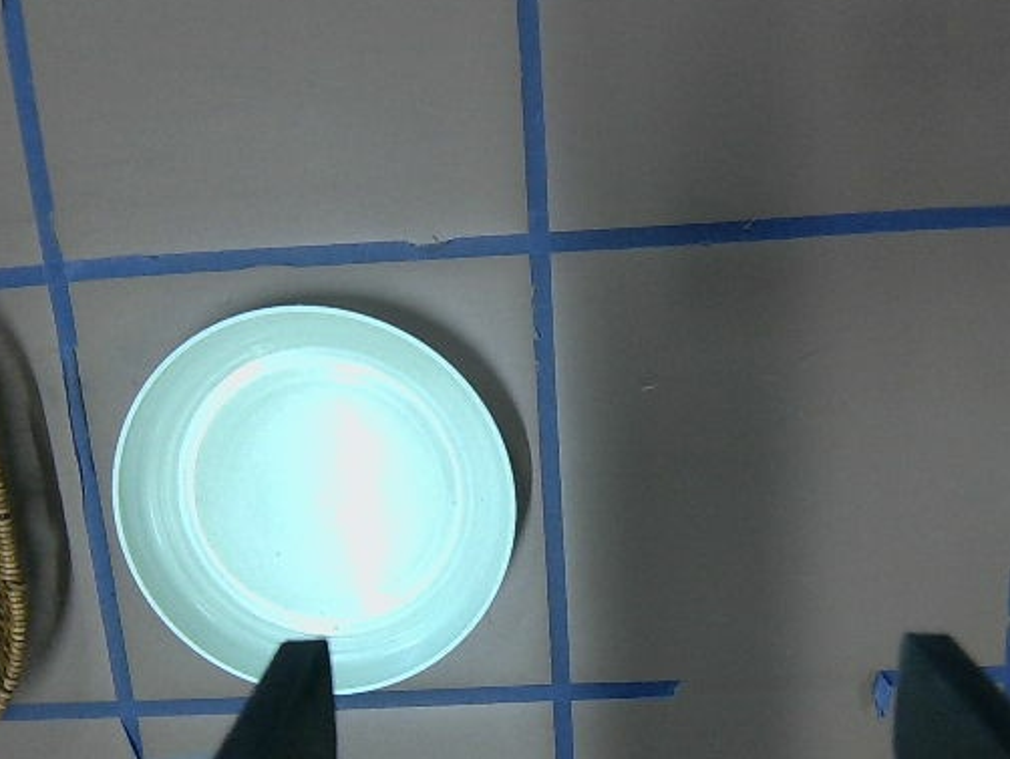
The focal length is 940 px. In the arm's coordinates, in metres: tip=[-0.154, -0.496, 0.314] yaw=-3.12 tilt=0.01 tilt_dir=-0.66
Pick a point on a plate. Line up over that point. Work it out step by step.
Plate: at (312, 472)
Spot straight below the gripper: (588, 386)
Error right in the picture ≈ -0.138 m
Error up in the picture ≈ -0.041 m
Picture right, in the arm's axes = (cos(yaw), sin(yaw)) = (cos(-3.12), sin(-3.12)) = (-1.000, -0.022)
Picture up, in the arm's axes = (-sin(yaw), cos(yaw)) = (0.022, -1.000)
Move = error right × picture right + error up × picture up = -0.138 × (-1.000, -0.022) + (-0.041) × (0.022, -1.000) = (0.137, 0.044) m
Goal = tip + move = (-0.154, -0.496) + (0.137, 0.044) = (-0.017, -0.452) m
Distance to move = √(0.137² + 0.044²) = 0.144 m
Lined up before moving (within 0.02 m)? 0.144 ≥ 0.02, so no
